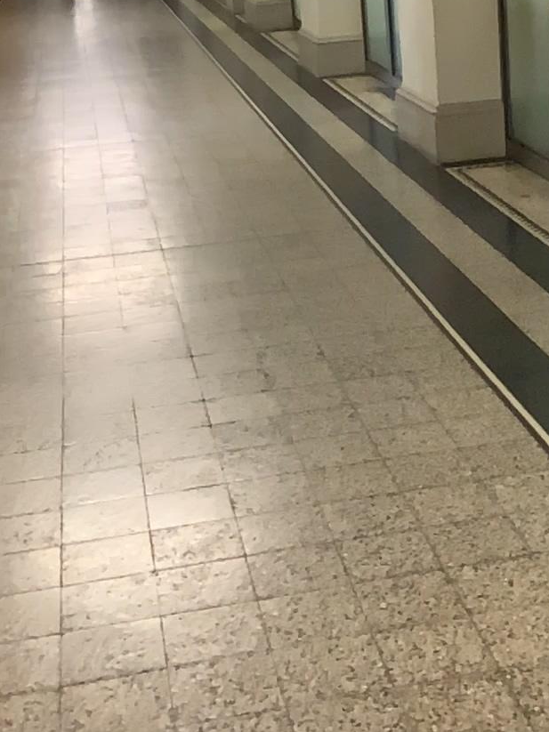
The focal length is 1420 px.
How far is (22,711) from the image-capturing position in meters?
2.70

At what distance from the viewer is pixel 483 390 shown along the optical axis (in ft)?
13.1

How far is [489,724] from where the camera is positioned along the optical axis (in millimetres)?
2512

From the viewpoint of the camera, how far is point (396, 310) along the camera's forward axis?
15.4 feet

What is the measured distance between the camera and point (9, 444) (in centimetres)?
395

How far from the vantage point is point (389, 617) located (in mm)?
2885

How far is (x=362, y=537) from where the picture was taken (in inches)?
127

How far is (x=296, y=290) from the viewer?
499 centimetres

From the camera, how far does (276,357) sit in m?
4.40
